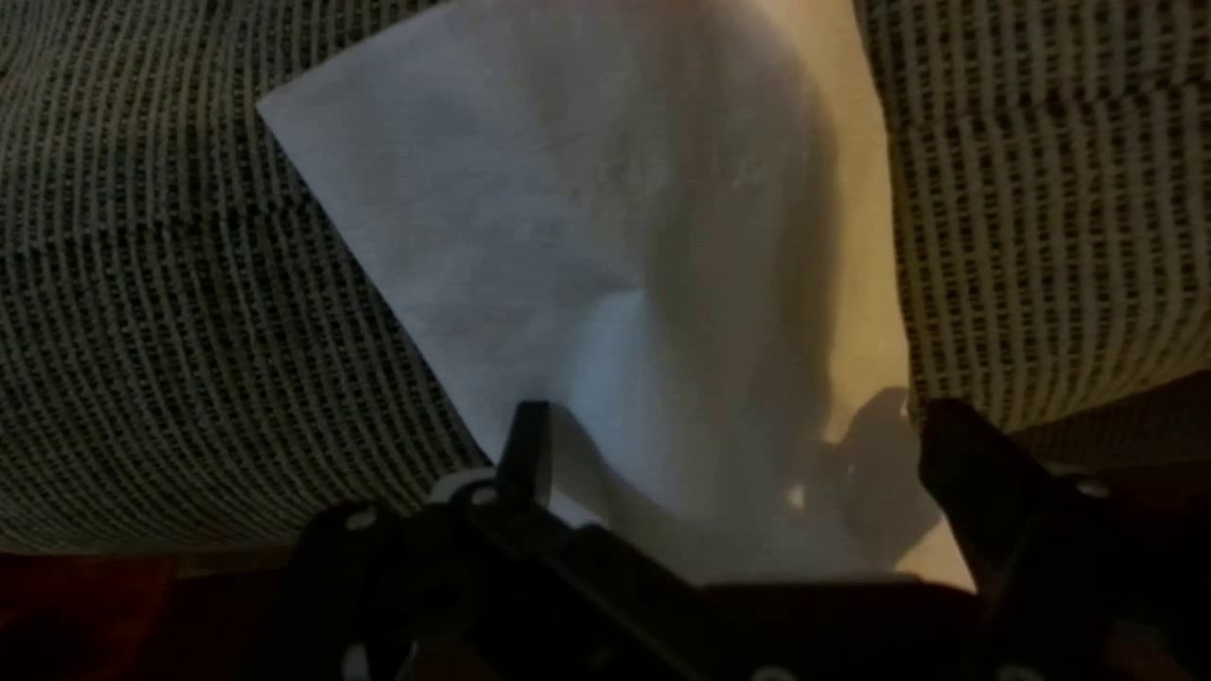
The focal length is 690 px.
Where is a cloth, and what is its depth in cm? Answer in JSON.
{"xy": [594, 166], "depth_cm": 14.0}
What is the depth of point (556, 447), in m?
0.16
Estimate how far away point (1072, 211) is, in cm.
15.1
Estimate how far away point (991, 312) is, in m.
0.16
